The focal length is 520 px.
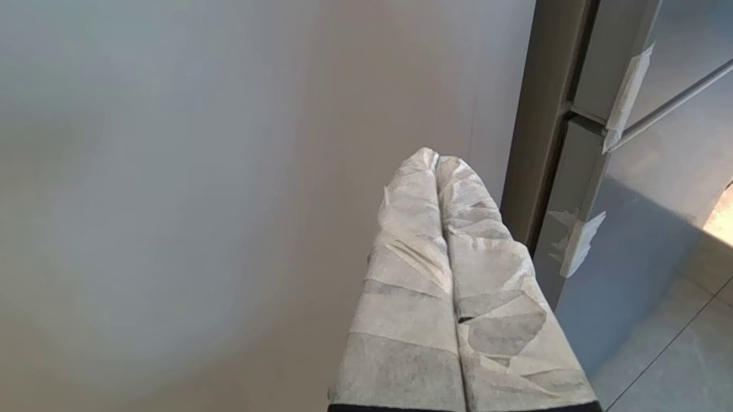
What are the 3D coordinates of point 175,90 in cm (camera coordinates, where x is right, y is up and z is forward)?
(-10.4, 6.4, 28.7)

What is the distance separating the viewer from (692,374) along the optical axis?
1.105 metres

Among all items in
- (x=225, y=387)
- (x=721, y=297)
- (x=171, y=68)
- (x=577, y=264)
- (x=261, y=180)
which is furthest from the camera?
(x=721, y=297)

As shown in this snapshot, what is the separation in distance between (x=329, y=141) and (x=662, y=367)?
1.088 m

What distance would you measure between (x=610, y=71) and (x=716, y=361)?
39.31 inches

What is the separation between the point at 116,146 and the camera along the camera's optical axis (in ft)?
0.937

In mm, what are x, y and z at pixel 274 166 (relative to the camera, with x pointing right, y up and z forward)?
(-63, 28, 360)

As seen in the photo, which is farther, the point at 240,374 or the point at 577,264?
the point at 577,264

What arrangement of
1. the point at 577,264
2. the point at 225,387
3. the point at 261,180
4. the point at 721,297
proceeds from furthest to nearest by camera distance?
the point at 721,297
the point at 577,264
the point at 225,387
the point at 261,180

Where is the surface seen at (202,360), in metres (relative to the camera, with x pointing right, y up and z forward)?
(-0.134, -0.127, 0.432)

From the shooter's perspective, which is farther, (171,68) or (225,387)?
(225,387)

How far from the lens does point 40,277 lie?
1.000 ft

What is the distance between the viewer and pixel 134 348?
14.94 inches

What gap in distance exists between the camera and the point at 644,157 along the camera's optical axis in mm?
553

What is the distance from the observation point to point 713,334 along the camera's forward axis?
3.834 ft

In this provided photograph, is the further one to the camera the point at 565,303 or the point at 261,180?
the point at 565,303

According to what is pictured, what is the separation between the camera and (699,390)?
1.080 metres

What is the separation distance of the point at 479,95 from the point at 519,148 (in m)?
0.138

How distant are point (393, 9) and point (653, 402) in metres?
1.086

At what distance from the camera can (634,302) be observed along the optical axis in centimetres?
98.7

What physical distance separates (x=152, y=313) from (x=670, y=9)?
0.461 metres

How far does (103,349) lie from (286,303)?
0.475 feet

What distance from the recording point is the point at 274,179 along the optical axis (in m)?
0.367
